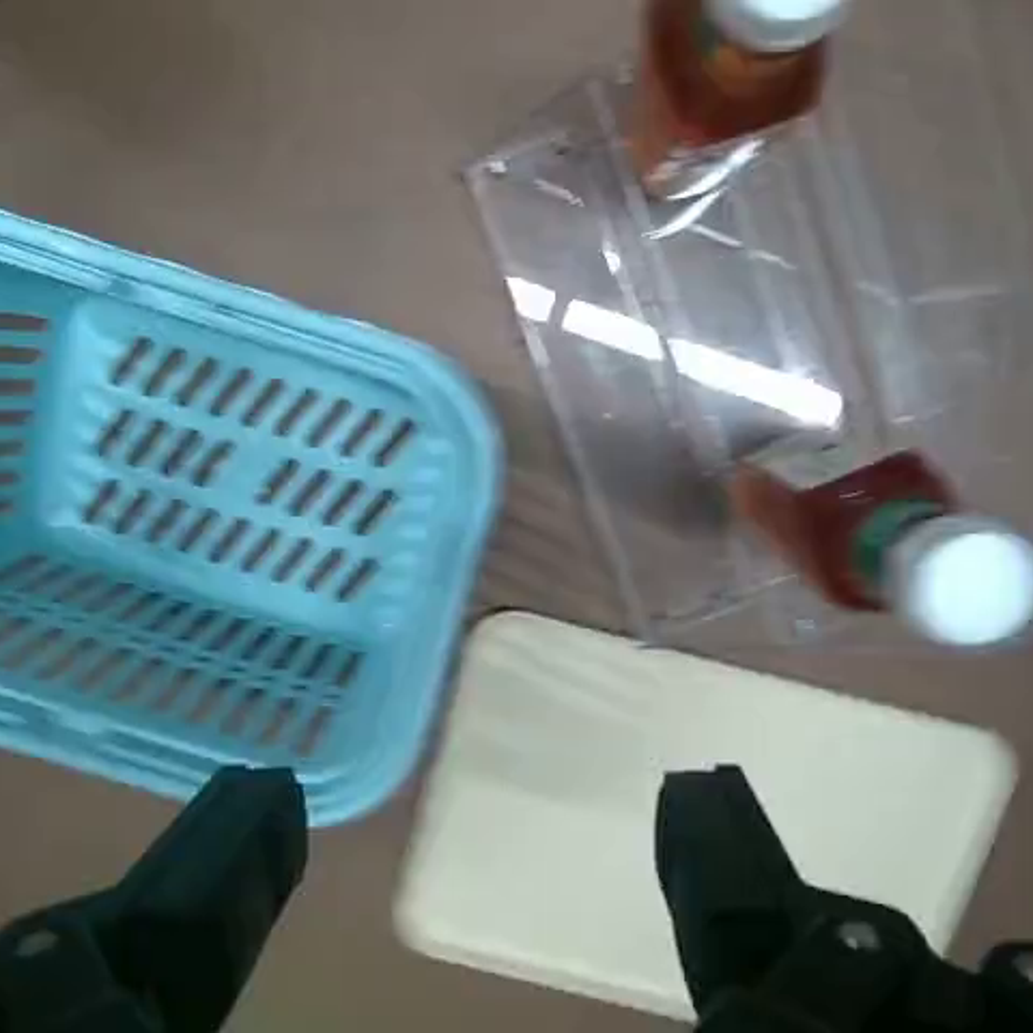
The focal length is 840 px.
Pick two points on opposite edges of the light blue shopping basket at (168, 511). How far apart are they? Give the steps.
True span ~ 23.3 cm
Edge pixels: (48, 759), (190, 272)
Apparent span = sqrt((190 - 48)**2 + (759 - 272)**2) = 507 px
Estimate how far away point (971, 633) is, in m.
0.285
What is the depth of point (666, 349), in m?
0.520
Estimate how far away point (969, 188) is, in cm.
49.7
